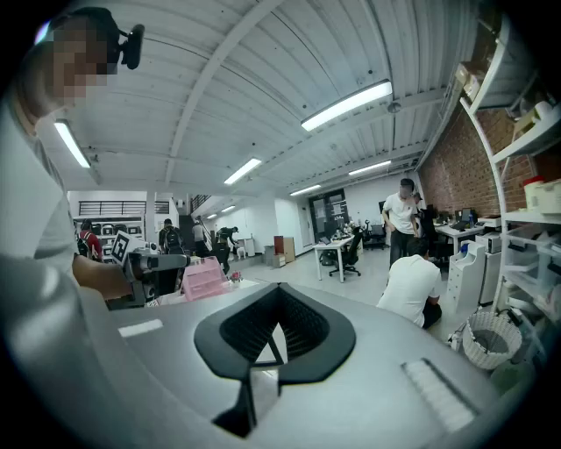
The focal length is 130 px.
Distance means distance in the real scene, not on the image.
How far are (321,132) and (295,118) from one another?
0.626 m

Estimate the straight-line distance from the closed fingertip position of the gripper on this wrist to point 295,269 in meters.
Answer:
3.781

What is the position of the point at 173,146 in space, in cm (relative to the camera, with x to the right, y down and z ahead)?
(-172.7, -119.1, 164.3)

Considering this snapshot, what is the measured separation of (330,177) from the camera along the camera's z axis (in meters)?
4.172

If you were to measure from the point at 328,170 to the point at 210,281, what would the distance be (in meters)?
4.391

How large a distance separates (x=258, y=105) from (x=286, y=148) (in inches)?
49.35

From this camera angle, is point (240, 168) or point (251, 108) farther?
point (240, 168)

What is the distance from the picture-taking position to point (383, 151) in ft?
9.613

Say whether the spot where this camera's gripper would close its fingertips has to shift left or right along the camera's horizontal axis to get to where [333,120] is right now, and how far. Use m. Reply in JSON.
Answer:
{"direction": "right", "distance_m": 0.920}

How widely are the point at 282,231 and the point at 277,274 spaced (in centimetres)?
166.8

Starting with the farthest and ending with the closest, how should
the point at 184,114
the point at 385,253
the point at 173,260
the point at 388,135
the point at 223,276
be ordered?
1. the point at 385,253
2. the point at 388,135
3. the point at 184,114
4. the point at 223,276
5. the point at 173,260

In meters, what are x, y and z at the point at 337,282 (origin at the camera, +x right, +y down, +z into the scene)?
(1.119, 1.239, 2.346)

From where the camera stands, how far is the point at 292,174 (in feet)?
13.352

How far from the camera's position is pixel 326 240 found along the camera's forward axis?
105.27 inches

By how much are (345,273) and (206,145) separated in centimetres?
392.0

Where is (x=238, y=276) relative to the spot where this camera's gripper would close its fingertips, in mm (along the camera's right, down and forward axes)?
(-347, 429, 937)

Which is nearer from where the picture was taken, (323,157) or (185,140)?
(185,140)

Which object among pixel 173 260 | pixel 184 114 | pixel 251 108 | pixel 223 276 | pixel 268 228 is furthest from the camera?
pixel 268 228

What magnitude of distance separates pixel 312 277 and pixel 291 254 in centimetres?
182.3

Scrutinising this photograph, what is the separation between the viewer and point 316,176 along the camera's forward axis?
14.735ft

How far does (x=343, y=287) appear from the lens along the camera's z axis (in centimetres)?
213.1

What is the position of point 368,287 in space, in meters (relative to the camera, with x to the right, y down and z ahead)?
(1.523, 1.174, 1.918)

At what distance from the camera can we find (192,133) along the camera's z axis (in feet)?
5.583

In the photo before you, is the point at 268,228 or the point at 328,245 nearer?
the point at 328,245

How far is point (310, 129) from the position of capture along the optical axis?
1.617 m

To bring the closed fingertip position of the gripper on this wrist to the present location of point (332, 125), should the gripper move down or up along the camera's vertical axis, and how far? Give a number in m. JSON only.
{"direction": "up", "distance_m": 1.753}

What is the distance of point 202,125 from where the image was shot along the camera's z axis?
63.46 inches
